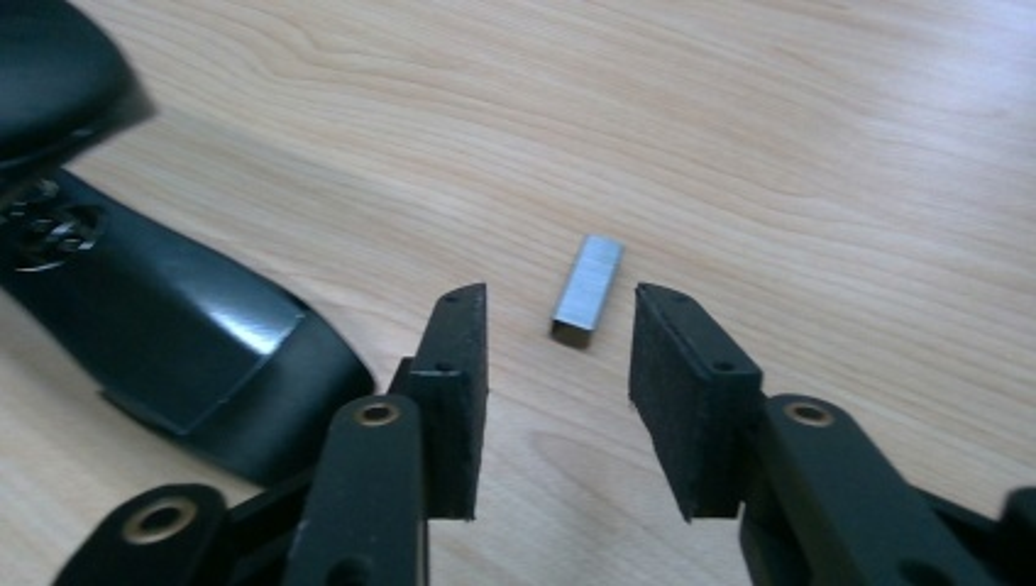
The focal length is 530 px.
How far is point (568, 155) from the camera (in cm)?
20.6
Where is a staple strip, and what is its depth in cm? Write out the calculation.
Pixel: (585, 289)
Opposite edges: (566, 342), (605, 237)
Size in the image = √((605 − 566)² + (342 − 237)²) = 112 px
True size ≈ 3.6 cm
Distance = focal length × true size ÷ size in the image = 530 × 3.6 ÷ 112 = 17.0 cm
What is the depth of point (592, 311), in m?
0.15
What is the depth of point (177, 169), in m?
0.20
